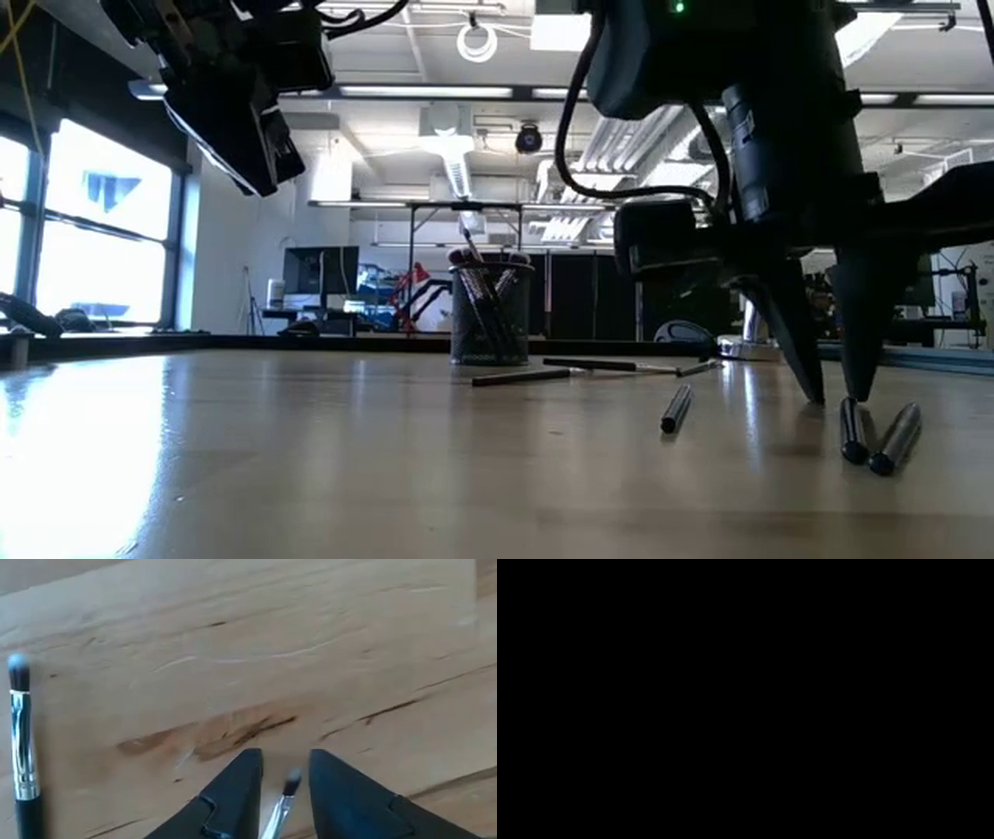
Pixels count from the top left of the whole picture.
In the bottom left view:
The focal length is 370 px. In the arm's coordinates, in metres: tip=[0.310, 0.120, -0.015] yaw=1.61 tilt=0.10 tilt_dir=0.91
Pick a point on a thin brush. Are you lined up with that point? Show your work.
Thin brush: pixel (273, 819)
Going straight down, the gripper lands at: (290, 763)
Offset right in the picture ≈ -0.006 m
Offset up in the picture ≈ -0.016 m
Picture right, in the arm's axes = (cos(yaw), sin(yaw)) = (cos(1.61), sin(1.61)) = (-0.039, 0.999)
Picture up, in the arm's axes = (-sin(yaw), cos(yaw)) = (-0.999, -0.039)
Move = offset right · picture right + offset up · picture up = -0.006 · (-0.039, 0.999) + (-0.016) · (-0.999, -0.039) = (0.016, -0.005) m
Goal = tip + move = (0.310, 0.120) + (0.016, -0.005) = (0.326, 0.115) m
Distance to move = √(0.016² + (-0.005)²) = 0.017 m
Lined up (within 0.02 m)? 0.017 < 0.02, so yes
